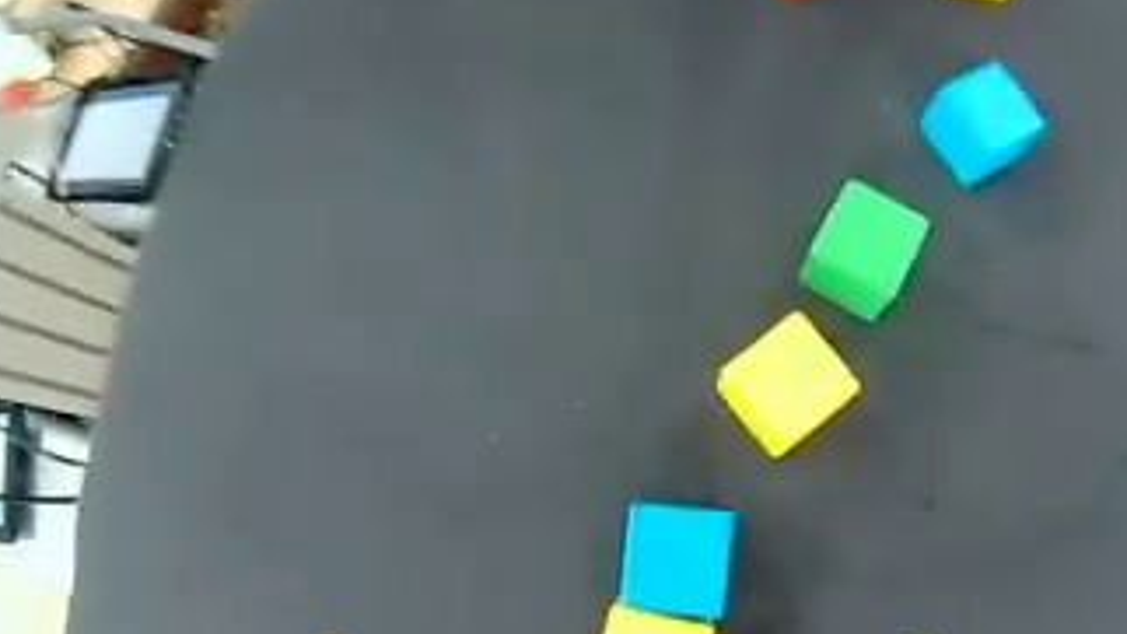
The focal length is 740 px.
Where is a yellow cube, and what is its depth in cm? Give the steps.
Location: (789, 383)
Edges: (743, 419), (831, 349)
Size in the image = sqrt((831 - 743)**2 + (419 - 349)**2) = 112 px
Actual size ~ 3.3 cm
Distance from the camera = focal length * actual size / size in the image = 740 * 3.3 / 112 = 21.8 cm
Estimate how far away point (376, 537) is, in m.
0.24
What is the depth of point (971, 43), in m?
0.26
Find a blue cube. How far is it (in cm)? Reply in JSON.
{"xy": [985, 120], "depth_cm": 22.2}
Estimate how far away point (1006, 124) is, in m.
0.22
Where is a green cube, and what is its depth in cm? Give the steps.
Location: (866, 243)
Edges: (819, 228), (907, 272)
Size in the image = sqrt((907 - 819)**2 + (272 - 228)**2) = 98 px
Actual size ~ 3.0 cm
Distance from the camera = focal length * actual size / size in the image = 740 * 3.0 / 98 = 22.7 cm
